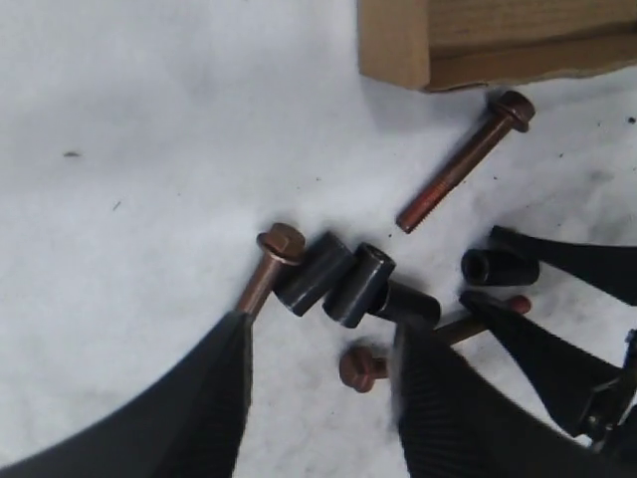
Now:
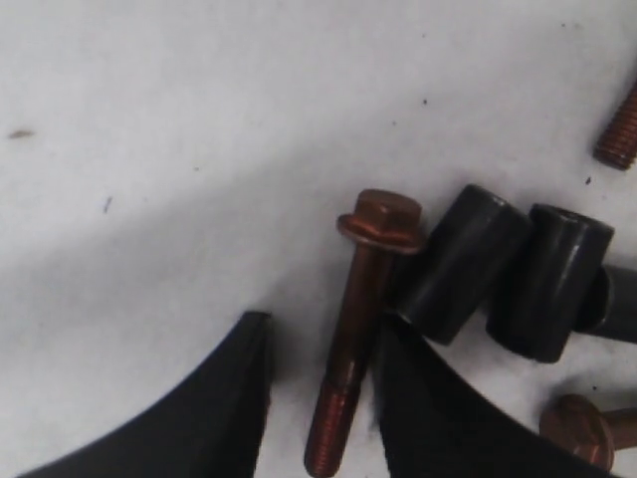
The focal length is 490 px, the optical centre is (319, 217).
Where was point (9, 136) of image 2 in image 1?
[63, 155]
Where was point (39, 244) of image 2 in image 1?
[65, 222]
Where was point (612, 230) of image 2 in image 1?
[395, 264]
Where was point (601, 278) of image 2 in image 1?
[385, 286]
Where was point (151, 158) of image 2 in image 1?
[152, 183]
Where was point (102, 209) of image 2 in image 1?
[112, 208]
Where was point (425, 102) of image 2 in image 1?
[317, 179]
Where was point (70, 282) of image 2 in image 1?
[79, 248]
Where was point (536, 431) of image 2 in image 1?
[337, 366]
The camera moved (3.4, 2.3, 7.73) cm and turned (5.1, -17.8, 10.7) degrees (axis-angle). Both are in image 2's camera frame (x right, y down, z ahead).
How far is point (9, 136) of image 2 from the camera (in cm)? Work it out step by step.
Same point in image 1: (63, 155)
Lens distortion: small
Corrected for the turn = (63, 155) rotated by (-5.1, 17.8, -10.7) degrees = (232, 233)
Shift in x = 232 - 9 = 223 px
Pixels from centre = 232 - 319 = -87 px
Depth = (focal length × move right - pixels from centre × move ahead) / shift = (490 × 3.4 - (-87) × 7.73) / 223 = (1666 - (-672.51)) / 223 = 2338.51 / 223 = 10.5 cm
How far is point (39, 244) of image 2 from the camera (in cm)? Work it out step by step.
Same point in image 1: (65, 222)
Lens distortion: small
Corrected for the turn = (65, 222) rotated by (-5.1, 17.8, -10.7) degrees = (243, 293)
Shift in x = 243 - 39 = 204 px
Pixels from centre = 243 - 319 = -76 px
Depth = (focal length × move right - pixels from centre × move ahead) / shift = (490 × 3.4 - (-76) × 7.73) / 204 = (1666 - (-587.48)) / 204 = 2253.48 / 204 = 11.0 cm
